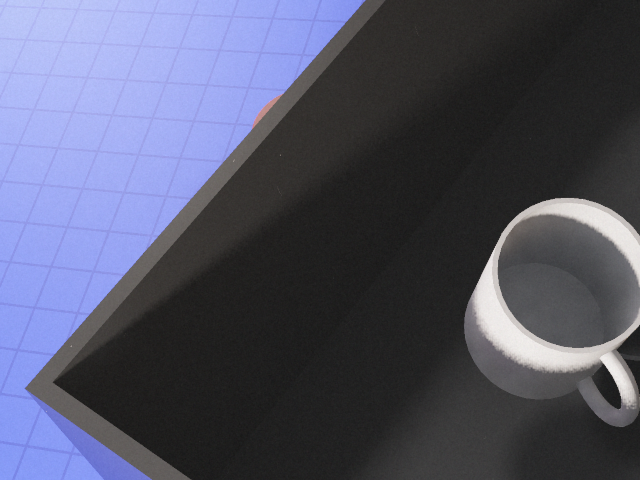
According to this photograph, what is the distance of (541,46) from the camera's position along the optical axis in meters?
1.087

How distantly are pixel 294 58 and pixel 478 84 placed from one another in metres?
0.201

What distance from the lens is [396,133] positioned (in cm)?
97.2

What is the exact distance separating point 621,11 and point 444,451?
0.390 m

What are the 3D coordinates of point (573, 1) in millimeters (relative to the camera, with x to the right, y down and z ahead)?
(193, -181, 1097)

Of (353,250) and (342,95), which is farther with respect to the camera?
(353,250)

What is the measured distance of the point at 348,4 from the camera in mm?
1197

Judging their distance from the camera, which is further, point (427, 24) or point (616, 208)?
point (616, 208)

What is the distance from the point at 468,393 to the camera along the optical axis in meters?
0.974

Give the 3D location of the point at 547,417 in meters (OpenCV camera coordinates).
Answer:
(0.150, 0.117, 0.951)

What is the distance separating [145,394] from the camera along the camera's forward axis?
0.871m

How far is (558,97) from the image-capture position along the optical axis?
3.580 feet

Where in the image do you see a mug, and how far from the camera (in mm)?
(562,302), 885 mm

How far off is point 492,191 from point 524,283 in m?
0.182

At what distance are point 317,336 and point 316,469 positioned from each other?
9.5cm

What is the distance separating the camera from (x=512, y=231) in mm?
798

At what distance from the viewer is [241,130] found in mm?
1150
